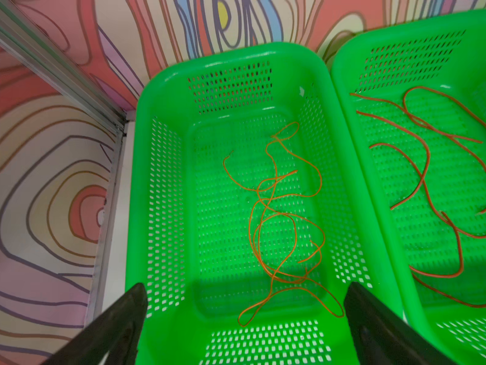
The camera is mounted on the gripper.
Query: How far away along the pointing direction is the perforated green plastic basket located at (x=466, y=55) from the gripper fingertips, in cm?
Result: 27.8
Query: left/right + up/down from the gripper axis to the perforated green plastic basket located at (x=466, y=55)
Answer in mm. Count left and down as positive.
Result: -328, -106
